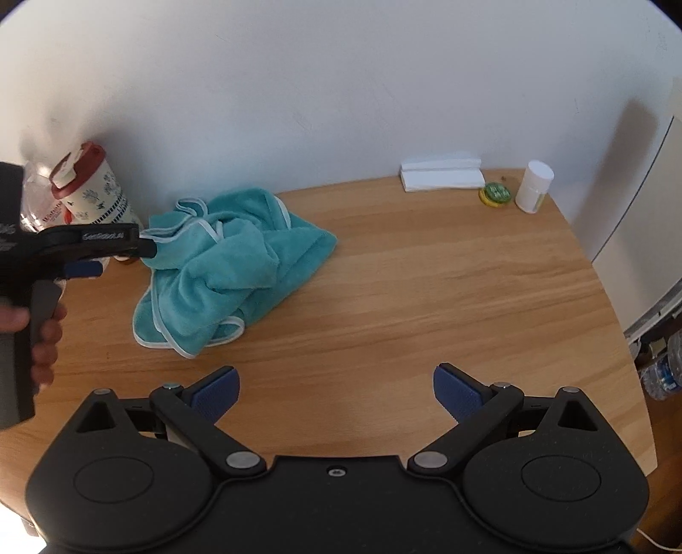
1. In this picture, how far from the camera is the towel @ 221,272? Reply in plain English.
About 29.1 cm from the camera.
2. In this picture, how far from the camera is the white cylindrical container @ 532,187? Reply in plain English.
That's 34.5 cm.
3. How far is the white paper @ 443,174 from me, looking through this camera? Reply in plain English.
It's roughly 41.8 cm from the lens.
4. Find the depth of the spot at 547,266. Reply in plain English.
Estimated at 33.0 cm.
5. Order the spot at 266,215 and the spot at 558,359 by distance to the camera: which is closest? Reply in plain English.
It looks like the spot at 558,359 is nearer.
6. From the camera's viewpoint, is the spot at 464,263 closer in than the spot at 441,197? (yes/no)
Yes.
7. In the actual world, the white paper @ 443,174 is how far from the white cylindrical container @ 532,187? Reply in plain English.
My estimate is 13.8 cm.
